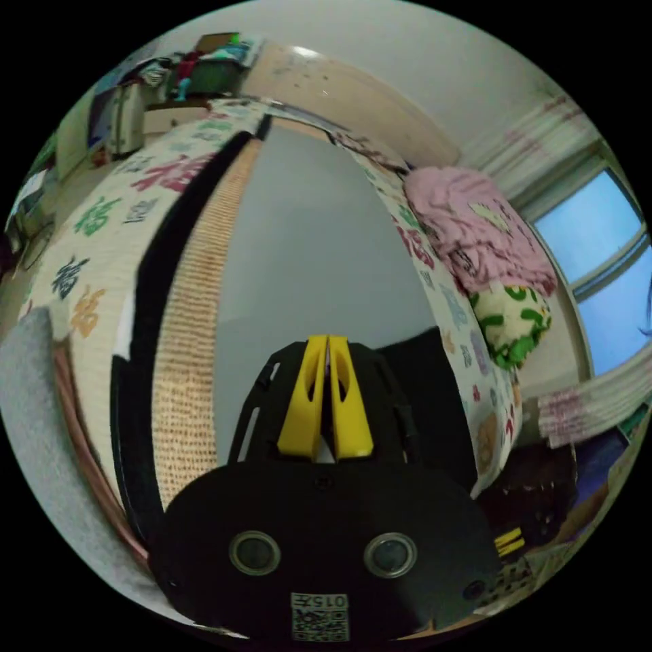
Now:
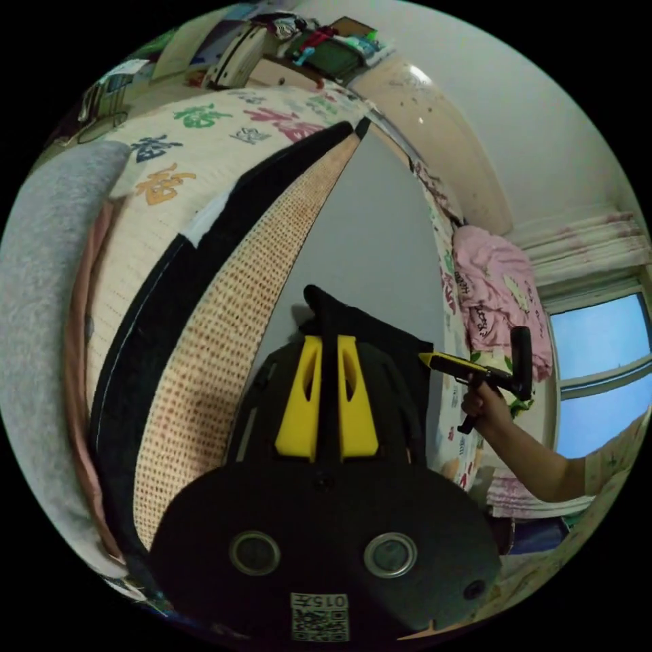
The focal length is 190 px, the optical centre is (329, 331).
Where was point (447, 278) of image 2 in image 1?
[411, 234]
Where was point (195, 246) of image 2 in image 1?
[128, 358]
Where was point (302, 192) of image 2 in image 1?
[203, 240]
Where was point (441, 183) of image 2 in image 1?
[369, 141]
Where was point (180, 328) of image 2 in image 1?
[149, 432]
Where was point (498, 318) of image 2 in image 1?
[482, 251]
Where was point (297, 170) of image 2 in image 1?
[191, 220]
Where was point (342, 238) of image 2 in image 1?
[262, 264]
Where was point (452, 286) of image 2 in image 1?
[420, 240]
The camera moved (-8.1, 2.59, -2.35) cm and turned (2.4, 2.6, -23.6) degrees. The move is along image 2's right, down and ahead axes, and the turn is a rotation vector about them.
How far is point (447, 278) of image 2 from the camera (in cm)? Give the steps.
Same point in image 1: (411, 234)
Lens distortion: too large to triangulate
Depth by eye ~ 61.2 cm
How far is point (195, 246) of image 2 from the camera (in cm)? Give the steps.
Same point in image 1: (128, 358)
Lens distortion: too large to triangulate
Depth by eye ~ 13.9 cm
